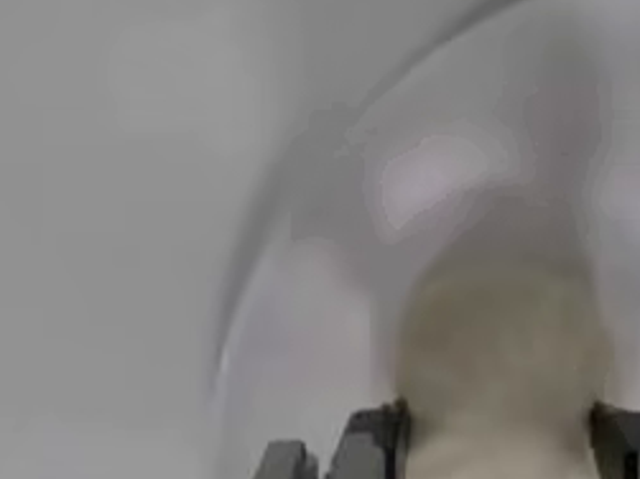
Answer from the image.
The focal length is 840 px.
Can you tell how far the point at x=67, y=166 is from the camera?
A. 13.0 centimeters
B. 27.5 centimeters
B
Would you say the point at x=493, y=151 sits under 20 centimeters away from the camera?
A. No
B. Yes
A
So how far away from us is the point at x=574, y=286 in this picture?
A. 11.8 centimeters
B. 25.2 centimeters
B
How far does the point at x=220, y=62 lie from the point of view of this shot?
A. 26.9 centimeters
B. 44.6 centimeters
A
What distance is the point at x=164, y=100 from the camera at?
A. 18.0 centimeters
B. 11.9 centimeters
C. 41.0 centimeters
D. 27.1 centimeters
D
Where along the depth axis is the point at x=291, y=276, counting from the camera?
A. 14.6 centimeters
B. 24.4 centimeters
C. 68.3 centimeters
D. 40.9 centimeters
B
